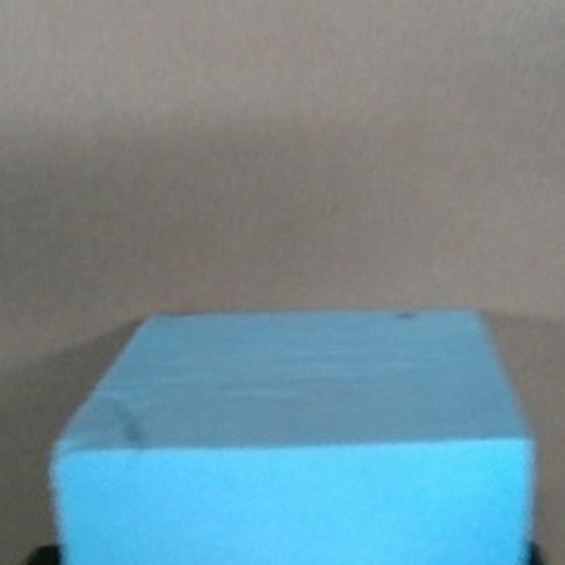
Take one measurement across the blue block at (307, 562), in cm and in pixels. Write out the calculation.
Real size ≈ 6.2 cm
Endpoints: (65, 562), (525, 562)
Size in the image = 525 - 65 = 460 px
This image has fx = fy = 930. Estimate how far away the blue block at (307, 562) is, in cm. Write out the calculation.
Distance from the camera = focal length * real size / size in the image = 930 * 6.2 / 460 = 12.5 cm
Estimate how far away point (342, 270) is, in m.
0.175
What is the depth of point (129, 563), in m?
0.123
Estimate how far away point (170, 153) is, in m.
0.170
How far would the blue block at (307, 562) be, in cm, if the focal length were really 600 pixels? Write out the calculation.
Distance from the camera = focal length * real size / size in the image = 600 * 6.2 / 460 = 8.1 cm
